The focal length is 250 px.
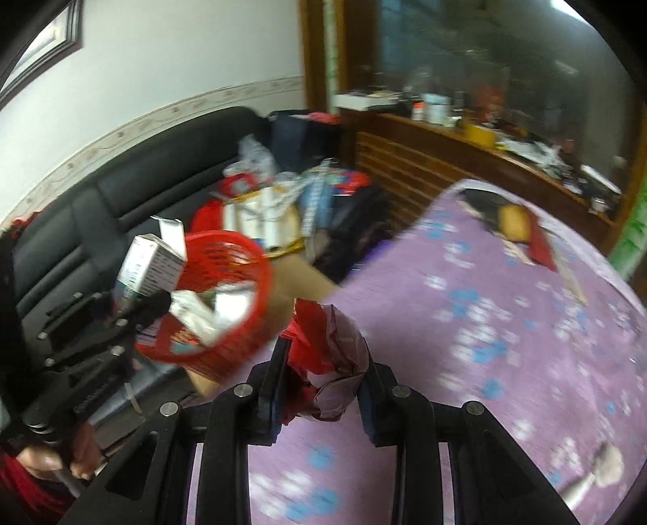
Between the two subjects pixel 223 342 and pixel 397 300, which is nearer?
pixel 223 342

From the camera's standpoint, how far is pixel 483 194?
1.372ft

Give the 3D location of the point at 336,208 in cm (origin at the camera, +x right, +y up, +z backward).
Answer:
(6.4, 26.2, -89.8)

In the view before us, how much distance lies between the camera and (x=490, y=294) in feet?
0.95

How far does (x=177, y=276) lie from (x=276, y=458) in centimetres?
17.7

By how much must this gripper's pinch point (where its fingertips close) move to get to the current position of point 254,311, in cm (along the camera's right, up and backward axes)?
(-6.7, 0.2, -12.0)

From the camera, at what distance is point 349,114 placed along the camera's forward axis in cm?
95.1

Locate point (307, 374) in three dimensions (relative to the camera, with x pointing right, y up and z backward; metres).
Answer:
(-0.004, -0.035, -0.087)

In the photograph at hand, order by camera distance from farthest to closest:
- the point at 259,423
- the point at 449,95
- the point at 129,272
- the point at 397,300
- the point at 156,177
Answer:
the point at 156,177 > the point at 449,95 > the point at 397,300 > the point at 129,272 > the point at 259,423

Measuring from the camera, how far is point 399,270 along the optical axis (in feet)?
1.06

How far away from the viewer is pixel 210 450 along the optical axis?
0.152ft

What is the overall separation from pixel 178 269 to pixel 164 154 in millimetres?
992

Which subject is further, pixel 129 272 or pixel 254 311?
pixel 254 311

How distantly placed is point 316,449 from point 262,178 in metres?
0.95

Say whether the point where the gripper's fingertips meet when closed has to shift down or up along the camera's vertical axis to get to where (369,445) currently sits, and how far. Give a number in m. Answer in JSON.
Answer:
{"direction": "down", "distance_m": 0.114}

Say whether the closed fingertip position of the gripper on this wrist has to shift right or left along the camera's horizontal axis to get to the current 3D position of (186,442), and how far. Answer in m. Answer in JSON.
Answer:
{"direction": "left", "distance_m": 0.042}

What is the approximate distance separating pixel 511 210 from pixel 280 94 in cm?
141.9

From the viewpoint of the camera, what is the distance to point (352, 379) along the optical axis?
86 millimetres

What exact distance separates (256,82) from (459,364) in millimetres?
1540

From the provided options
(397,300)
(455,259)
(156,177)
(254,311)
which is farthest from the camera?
(156,177)

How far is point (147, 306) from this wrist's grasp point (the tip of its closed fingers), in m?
0.12

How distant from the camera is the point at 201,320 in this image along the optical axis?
0.30 m

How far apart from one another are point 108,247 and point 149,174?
34.8 centimetres

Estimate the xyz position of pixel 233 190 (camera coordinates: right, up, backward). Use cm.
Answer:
(-34.0, 35.1, -90.5)

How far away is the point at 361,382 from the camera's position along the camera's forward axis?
8.9 cm

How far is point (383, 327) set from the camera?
0.877 feet

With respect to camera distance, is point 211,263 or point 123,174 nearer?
point 211,263
